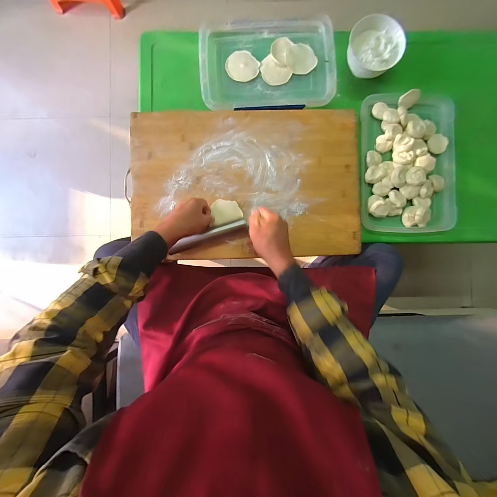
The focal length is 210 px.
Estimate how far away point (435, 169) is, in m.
0.561
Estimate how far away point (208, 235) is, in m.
0.501
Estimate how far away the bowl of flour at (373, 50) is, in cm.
56.2
